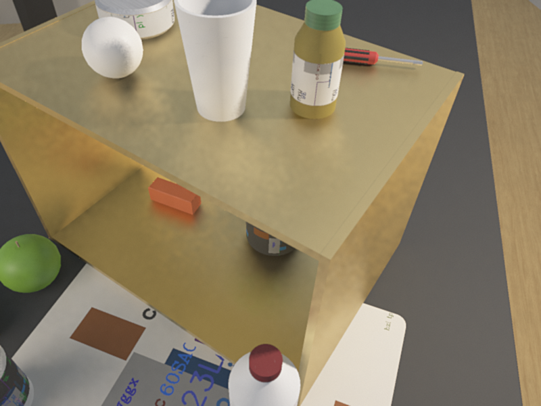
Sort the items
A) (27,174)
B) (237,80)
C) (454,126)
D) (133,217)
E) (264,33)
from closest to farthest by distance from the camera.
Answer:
1. (237,80)
2. (264,33)
3. (27,174)
4. (133,217)
5. (454,126)

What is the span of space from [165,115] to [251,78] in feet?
0.34

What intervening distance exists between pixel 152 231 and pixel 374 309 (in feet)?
1.13

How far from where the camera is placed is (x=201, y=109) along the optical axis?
42.8 centimetres

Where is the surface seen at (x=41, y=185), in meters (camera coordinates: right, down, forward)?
(-0.311, -0.024, 0.635)

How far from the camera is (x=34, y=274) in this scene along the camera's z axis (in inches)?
23.63

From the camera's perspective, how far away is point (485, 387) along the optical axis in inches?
22.53

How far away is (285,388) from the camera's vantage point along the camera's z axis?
1.393ft

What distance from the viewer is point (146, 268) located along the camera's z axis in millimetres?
661

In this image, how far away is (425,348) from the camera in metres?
0.60

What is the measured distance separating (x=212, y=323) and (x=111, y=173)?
0.993 feet

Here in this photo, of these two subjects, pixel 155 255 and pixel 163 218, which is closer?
pixel 155 255

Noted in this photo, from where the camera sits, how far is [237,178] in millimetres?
381

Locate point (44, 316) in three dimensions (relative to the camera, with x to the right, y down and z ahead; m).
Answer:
(-0.297, 0.149, 0.615)

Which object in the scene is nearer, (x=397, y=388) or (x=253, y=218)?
(x=253, y=218)

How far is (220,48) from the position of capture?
37.0cm

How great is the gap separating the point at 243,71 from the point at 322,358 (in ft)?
1.09
